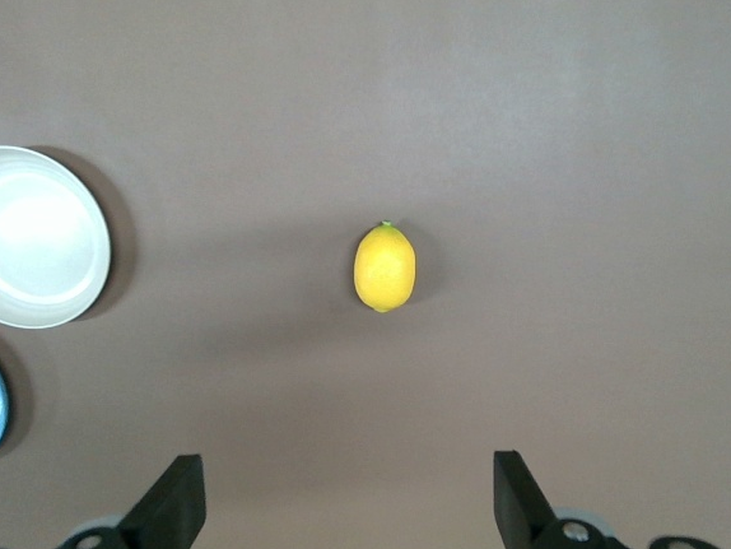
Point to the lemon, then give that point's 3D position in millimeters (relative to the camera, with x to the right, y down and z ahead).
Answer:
(385,268), at (19, -6, 478)

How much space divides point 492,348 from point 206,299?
1.057 feet

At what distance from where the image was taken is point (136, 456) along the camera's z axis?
607 millimetres

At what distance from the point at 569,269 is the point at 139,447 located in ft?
1.789

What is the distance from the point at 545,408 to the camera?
0.552m

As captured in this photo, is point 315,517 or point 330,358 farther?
point 315,517

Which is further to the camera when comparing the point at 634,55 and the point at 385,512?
the point at 385,512

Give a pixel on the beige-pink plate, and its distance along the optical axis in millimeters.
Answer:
(50, 181), 529 millimeters

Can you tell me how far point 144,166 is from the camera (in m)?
0.528

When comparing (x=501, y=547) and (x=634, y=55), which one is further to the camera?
(x=501, y=547)

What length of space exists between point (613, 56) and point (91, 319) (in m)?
0.622

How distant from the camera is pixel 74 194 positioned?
52.9 cm

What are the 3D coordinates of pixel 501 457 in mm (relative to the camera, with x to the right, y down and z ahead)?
(39, 53, 139)

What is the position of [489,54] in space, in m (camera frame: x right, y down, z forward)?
(0.121, -0.215, 0.477)

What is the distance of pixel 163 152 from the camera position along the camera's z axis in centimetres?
52.4

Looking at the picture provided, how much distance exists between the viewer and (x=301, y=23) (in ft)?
1.592

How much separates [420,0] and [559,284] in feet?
1.046

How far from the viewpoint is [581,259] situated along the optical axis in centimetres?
51.3

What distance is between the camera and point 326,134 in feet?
1.662
